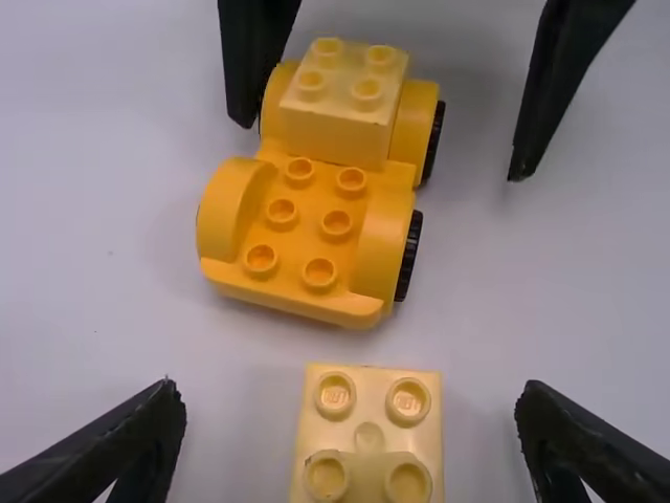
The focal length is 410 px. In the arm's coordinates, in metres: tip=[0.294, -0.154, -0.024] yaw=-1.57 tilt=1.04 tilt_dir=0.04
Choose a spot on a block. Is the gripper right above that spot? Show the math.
Block: at (369, 444)
Where the gripper would land: (346, 403)
Gap right in the picture ≈ 0.006 m
Gap up in the picture ≈ -0.010 m
Picture right, in the arm's axes = (cos(yaw), sin(yaw)) = (cos(-1.57), sin(-1.57)) = (0.001, -1.000)
Picture up, in the arm's axes = (-sin(yaw), cos(yaw)) = (1.000, 0.001)
Move = gap right * picture right + gap up * picture up = 0.006 * (0.001, -1.000) + (-0.010) * (1.000, 0.001) = (-0.010, -0.006) m
New position = tip + move = (0.294, -0.154) + (-0.010, -0.006) = (0.284, -0.160) m
Length of the move = sqrt((-0.010)^2 + (-0.006)^2) = 0.012 m
Lined up (within 0.02 m)? 0.012 < 0.02, so yes
